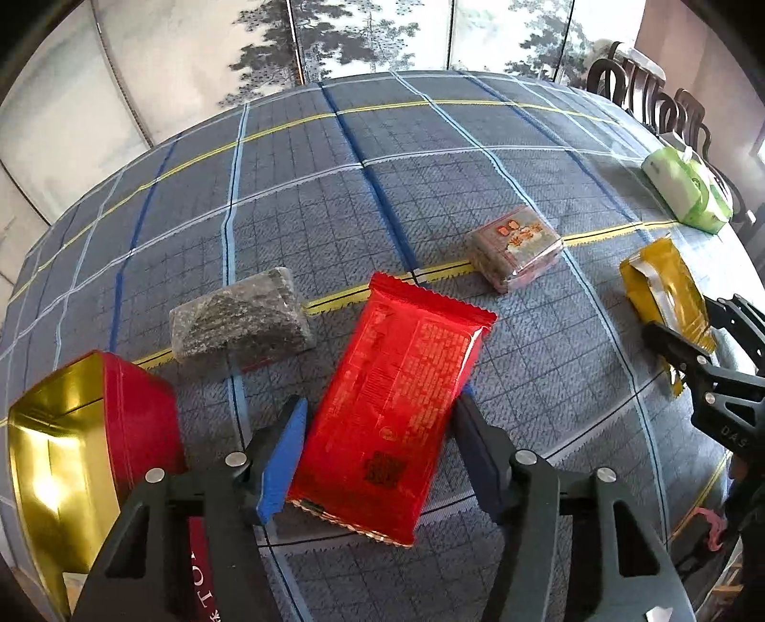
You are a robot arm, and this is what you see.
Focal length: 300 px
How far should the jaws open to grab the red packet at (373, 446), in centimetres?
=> Around 4.8 cm
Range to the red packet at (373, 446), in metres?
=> Around 0.104 m
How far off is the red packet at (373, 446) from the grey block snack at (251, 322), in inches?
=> Around 2.6 in
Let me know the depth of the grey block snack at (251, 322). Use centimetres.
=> Around 10.6 cm
